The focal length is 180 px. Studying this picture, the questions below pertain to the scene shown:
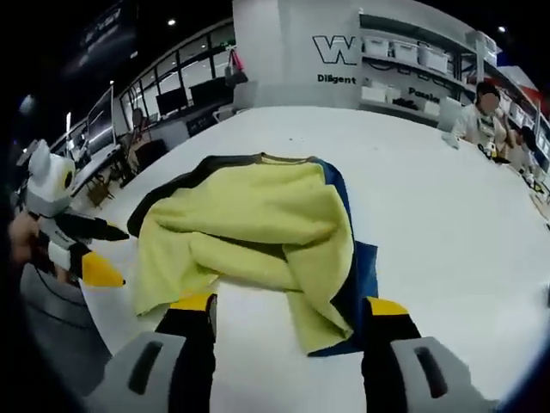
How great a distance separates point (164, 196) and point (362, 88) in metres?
1.977

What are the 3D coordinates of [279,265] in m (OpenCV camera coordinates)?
(-0.005, 0.051, 0.179)

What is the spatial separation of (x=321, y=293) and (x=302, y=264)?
0.118 feet

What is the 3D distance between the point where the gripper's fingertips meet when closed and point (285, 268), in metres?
0.050

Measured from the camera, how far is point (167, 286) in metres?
0.160

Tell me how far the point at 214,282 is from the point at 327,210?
0.142 metres

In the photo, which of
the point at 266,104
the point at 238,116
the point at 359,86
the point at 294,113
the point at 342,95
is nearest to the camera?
the point at 294,113

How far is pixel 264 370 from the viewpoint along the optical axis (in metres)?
0.111

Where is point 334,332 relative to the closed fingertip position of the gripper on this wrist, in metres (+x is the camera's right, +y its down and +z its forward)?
(0.032, 0.046, 0.002)

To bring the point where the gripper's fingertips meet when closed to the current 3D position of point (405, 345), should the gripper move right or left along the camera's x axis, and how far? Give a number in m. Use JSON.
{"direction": "right", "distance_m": 0.036}

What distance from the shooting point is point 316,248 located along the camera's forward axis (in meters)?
0.164

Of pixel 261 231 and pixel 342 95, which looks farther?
pixel 342 95

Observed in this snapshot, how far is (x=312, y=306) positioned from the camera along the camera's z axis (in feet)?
0.496

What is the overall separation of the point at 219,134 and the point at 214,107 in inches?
71.36

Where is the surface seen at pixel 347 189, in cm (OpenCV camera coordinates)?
(10.2, -4.1, 28.0)

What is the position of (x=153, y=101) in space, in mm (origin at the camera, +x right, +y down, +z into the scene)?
(-3524, -3061, 3167)

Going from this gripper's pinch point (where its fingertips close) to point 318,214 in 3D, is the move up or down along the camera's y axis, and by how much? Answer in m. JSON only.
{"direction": "up", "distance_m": 0.056}

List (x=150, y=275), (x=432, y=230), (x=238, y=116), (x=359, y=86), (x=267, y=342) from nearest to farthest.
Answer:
(x=267, y=342) → (x=150, y=275) → (x=432, y=230) → (x=238, y=116) → (x=359, y=86)

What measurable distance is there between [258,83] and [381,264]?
86.51 inches

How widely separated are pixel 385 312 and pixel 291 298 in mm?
102

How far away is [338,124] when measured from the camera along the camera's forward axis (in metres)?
0.571

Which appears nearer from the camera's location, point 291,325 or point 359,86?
point 291,325

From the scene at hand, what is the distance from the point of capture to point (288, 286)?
16.6 cm

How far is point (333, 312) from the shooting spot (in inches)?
4.97

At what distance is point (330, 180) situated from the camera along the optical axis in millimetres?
268

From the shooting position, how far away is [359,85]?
55.34 inches

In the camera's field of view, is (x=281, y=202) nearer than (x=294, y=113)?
Yes
